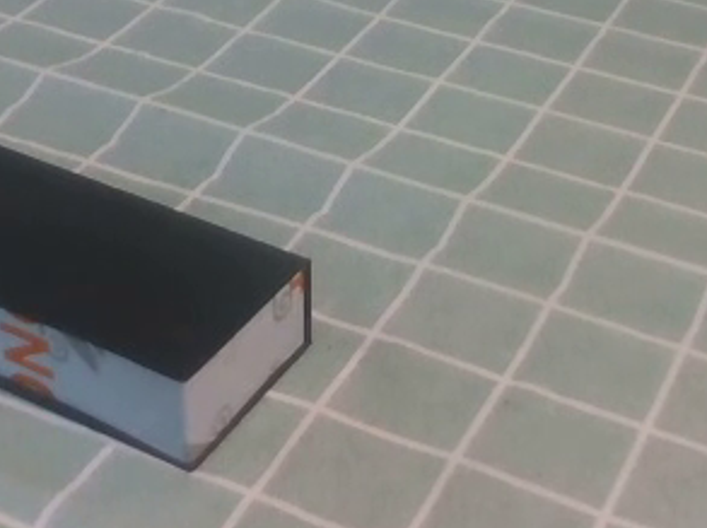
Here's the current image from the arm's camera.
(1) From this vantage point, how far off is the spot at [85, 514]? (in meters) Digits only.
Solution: 0.462
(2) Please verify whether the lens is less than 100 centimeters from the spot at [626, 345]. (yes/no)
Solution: Yes
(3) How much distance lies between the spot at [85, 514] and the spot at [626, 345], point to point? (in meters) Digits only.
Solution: 0.194
